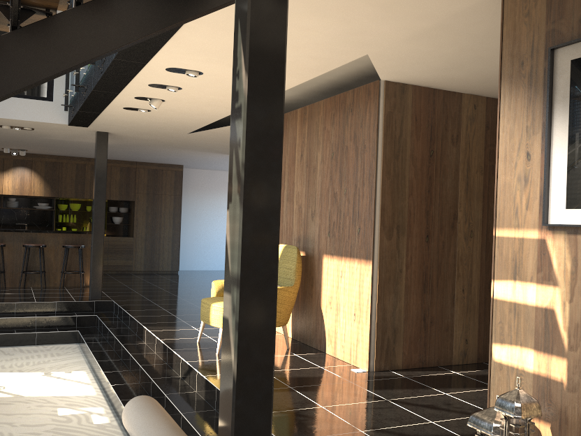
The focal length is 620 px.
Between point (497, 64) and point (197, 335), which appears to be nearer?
point (497, 64)

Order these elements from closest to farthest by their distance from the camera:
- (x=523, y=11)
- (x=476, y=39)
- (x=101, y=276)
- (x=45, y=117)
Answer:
1. (x=523, y=11)
2. (x=476, y=39)
3. (x=45, y=117)
4. (x=101, y=276)

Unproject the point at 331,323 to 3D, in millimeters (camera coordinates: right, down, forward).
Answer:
(420, 1087, 6347)

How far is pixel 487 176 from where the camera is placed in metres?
6.22

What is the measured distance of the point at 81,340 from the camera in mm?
8845

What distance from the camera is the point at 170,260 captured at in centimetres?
1541

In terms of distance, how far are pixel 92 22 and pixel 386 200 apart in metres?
3.28

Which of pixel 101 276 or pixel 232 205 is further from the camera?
pixel 101 276

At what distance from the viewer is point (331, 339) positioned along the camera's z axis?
6335mm

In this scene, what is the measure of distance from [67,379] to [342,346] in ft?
10.8

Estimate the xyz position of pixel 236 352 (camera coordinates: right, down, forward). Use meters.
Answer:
(-0.22, 0.54, 2.50)

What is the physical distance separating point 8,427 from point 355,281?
336 centimetres

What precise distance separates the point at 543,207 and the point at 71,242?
1019 cm

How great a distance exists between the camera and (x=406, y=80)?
569 centimetres

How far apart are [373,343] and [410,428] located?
1613mm

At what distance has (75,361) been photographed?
8075mm

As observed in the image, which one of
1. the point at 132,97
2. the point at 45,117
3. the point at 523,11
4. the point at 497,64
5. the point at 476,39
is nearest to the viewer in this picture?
the point at 523,11

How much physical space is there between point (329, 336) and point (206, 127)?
596 centimetres

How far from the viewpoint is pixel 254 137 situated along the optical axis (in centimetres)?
252

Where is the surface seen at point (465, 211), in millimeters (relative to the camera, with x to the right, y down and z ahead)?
(1739, -66, 6105)

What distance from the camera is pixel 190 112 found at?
7.87 m

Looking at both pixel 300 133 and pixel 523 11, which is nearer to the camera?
pixel 523 11

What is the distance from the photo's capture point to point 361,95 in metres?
5.97
